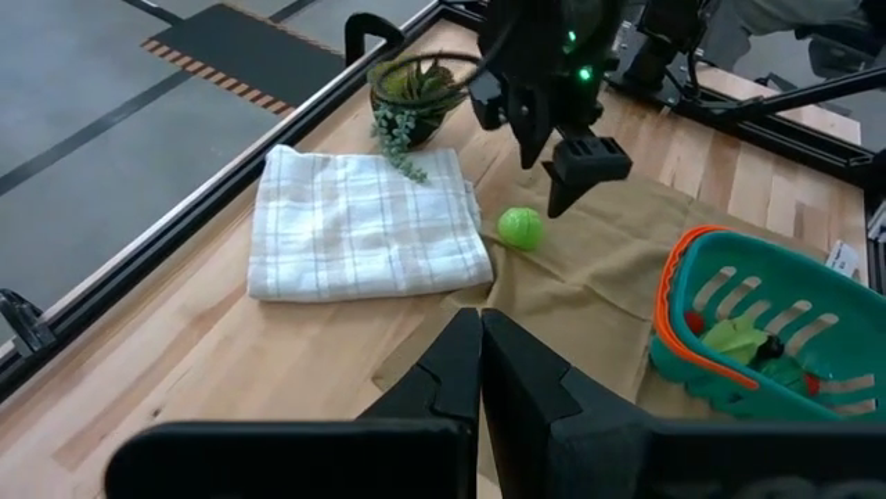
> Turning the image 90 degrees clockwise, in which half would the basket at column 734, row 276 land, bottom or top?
Bottom.
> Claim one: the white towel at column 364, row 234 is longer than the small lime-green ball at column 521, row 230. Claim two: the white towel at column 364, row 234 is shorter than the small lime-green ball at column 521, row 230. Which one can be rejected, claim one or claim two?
Claim two.
